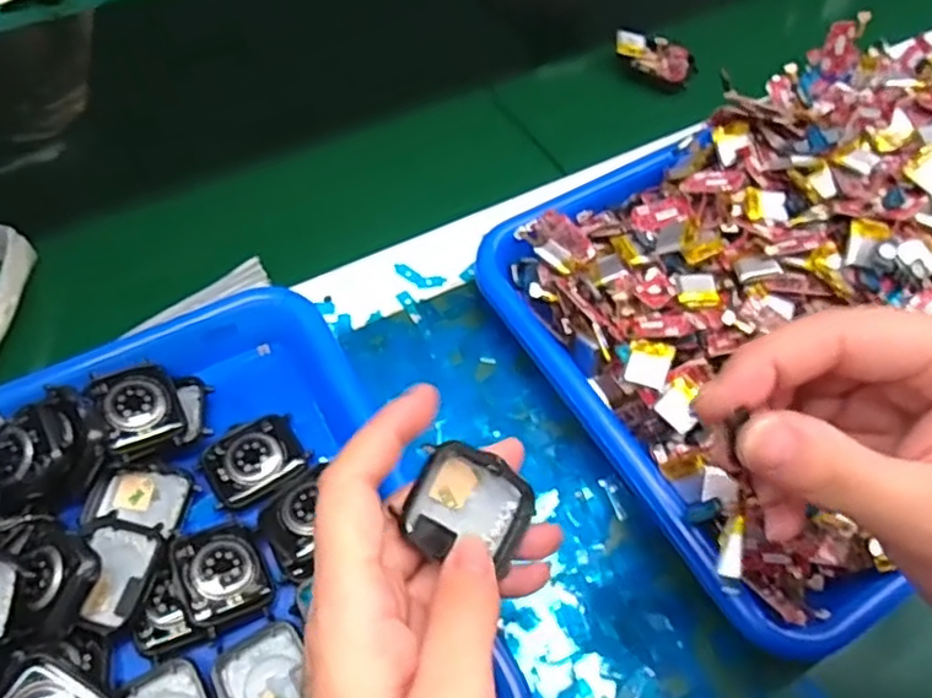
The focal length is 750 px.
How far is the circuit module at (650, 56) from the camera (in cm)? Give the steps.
Opposite edges: (615, 34), (693, 73)
Actual span ≈ 6.1 cm
Span in the image = √((693 - 615)² + (73 - 34)²) = 87 px
Distance from the camera = focal length × actual span / span in the image = 750 × 6.1 / 87 = 52.6 cm
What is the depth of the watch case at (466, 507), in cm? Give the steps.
Opposite edges: (485, 450), (431, 562)
Actual span ≈ 4.2 cm
Span in the image = √((485 - 431)² + (562 - 450)²) = 124 px
Distance from the camera = focal length × actual span / span in the image = 750 × 4.2 / 124 = 25.4 cm
